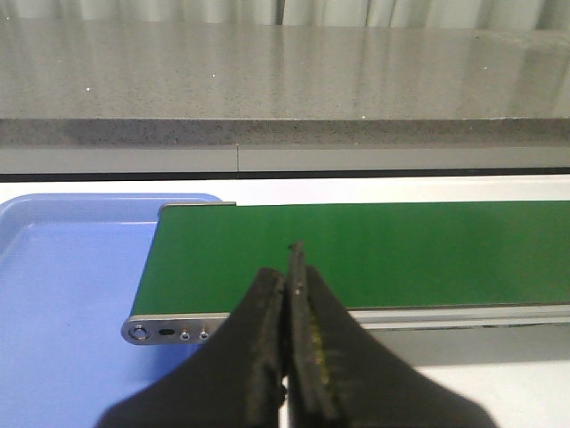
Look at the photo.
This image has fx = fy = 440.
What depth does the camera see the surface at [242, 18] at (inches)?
Approx. 44.1 in
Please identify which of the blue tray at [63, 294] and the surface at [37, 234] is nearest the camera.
The blue tray at [63, 294]
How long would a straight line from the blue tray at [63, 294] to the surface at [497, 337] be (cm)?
Approx. 41.3 cm
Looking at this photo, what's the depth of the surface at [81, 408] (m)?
Approx. 0.331 m
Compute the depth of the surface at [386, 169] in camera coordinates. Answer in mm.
Approx. 648 mm
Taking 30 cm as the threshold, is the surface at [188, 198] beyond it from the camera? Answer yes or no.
Yes
